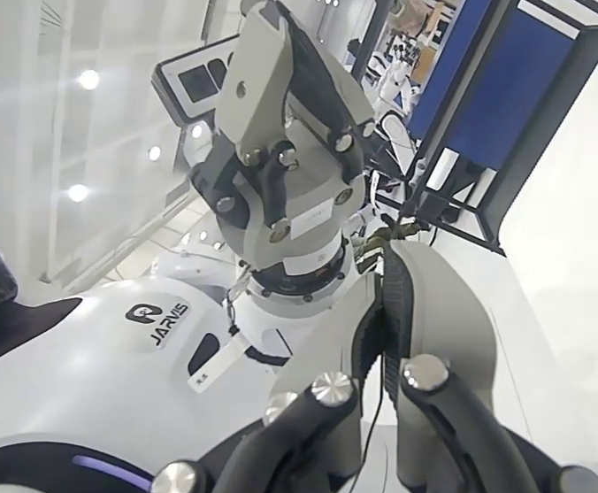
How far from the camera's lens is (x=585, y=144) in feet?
1.973

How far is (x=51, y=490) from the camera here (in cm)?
38.0

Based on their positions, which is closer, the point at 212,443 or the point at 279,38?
the point at 279,38

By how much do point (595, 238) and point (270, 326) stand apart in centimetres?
44.9

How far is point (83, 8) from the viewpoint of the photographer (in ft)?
16.569

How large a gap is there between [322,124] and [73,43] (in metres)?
5.952

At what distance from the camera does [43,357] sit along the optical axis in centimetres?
43.6

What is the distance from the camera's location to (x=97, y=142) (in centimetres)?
595.2

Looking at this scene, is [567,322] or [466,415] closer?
[466,415]

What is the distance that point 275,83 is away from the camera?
0.488 ft

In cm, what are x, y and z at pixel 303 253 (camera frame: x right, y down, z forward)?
(0.7, 0.4, 23.5)

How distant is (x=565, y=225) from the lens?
570 mm

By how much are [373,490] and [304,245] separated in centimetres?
39.6

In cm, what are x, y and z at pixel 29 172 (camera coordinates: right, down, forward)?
(-300.6, -84.4, 526.3)

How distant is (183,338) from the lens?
0.469 m

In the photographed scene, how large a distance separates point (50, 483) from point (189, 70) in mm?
364

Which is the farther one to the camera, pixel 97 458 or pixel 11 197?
pixel 11 197
